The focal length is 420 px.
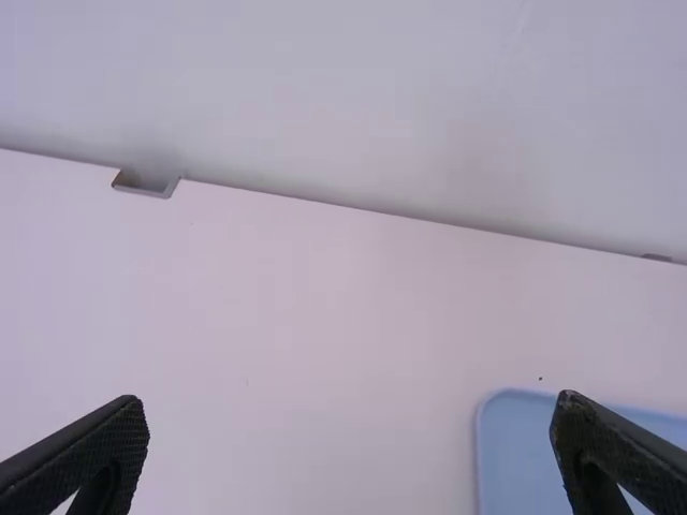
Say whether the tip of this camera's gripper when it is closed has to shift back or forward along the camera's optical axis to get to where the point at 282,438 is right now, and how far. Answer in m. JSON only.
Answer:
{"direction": "forward", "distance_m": 0.222}

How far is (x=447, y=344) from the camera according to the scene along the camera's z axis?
0.377 metres

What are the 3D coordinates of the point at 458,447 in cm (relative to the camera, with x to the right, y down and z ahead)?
(8.8, 14.4, 32.5)

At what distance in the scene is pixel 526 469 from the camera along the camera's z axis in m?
0.318

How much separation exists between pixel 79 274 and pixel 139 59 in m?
0.201

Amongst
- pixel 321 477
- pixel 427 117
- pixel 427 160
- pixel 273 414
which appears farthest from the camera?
pixel 427 160

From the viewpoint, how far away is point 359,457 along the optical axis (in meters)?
0.314

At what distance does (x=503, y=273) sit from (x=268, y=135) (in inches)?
10.92

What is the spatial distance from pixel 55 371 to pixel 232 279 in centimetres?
15.6

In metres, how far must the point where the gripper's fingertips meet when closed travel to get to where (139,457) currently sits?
0.047

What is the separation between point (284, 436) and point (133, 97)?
1.140 ft

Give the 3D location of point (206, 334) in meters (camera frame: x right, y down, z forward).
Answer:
(-0.118, 0.061, 0.359)

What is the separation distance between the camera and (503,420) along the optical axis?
0.339 meters

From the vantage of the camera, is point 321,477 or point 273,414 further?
point 273,414

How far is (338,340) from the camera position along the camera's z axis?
369 millimetres

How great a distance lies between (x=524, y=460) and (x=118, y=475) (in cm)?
32.0

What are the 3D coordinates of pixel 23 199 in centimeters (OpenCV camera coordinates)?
(-32.7, -6.5, 42.4)

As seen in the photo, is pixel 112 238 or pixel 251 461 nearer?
pixel 251 461

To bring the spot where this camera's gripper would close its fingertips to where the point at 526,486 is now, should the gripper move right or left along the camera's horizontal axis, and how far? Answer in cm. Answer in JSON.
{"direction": "right", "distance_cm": 13.5}

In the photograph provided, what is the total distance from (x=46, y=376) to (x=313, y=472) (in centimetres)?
22.0

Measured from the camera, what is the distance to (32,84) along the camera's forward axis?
41.4cm

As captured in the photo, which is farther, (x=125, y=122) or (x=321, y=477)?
(x=125, y=122)

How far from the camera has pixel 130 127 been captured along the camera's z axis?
0.441 metres

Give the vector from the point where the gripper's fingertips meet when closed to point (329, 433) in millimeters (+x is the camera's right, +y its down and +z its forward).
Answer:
(-13, 97, 227)

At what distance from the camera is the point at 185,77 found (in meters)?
0.385

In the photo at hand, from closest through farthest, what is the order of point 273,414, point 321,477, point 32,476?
point 32,476 < point 321,477 < point 273,414

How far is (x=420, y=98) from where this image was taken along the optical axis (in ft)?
1.207
